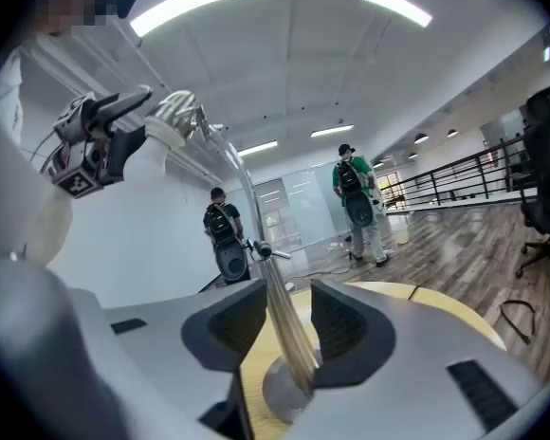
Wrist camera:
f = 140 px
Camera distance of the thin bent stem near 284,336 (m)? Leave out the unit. 0.14
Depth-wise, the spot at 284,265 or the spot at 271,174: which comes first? spot at 284,265
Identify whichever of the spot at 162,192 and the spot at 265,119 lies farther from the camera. spot at 265,119
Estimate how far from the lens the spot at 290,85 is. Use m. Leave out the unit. 2.48
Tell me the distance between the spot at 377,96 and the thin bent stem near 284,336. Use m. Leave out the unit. 5.25
